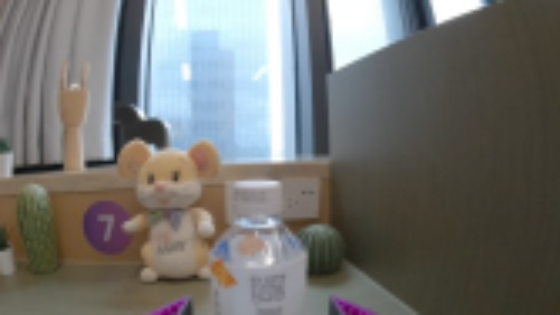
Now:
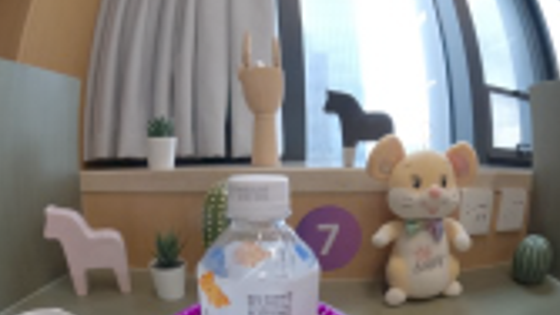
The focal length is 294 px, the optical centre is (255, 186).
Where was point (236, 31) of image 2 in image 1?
[77, 52]
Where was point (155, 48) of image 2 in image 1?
[18, 72]
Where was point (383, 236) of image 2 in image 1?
[133, 224]
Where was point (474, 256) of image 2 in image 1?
hidden
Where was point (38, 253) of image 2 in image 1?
out of view
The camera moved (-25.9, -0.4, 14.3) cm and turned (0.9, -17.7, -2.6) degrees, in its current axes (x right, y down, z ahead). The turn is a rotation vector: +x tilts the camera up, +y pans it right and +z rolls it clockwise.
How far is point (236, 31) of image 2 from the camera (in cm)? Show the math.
In image 1: (77, 52)
Lens distortion: too large to triangulate
Depth by eye ≈ 78.6 cm
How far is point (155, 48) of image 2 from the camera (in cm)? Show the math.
In image 1: (18, 72)
Lens distortion: too large to triangulate
Depth by eye ≈ 77.8 cm
